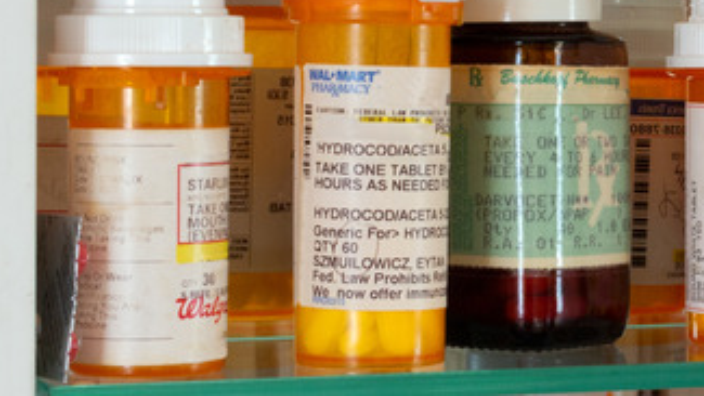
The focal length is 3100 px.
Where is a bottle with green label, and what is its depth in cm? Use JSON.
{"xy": [536, 163], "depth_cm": 67.6}
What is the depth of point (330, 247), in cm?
65.0
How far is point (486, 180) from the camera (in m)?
0.679
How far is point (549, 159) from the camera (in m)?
0.677
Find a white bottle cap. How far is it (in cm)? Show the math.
Position in the image: (148, 24)
Opposite edges: (57, 24), (241, 24)
Apparent span = 241 - 57 = 184 px
Real span: about 3.8 cm
Distance from the camera = focal length * real span / apparent span = 3100 * 3.8 / 184 = 64.0 cm
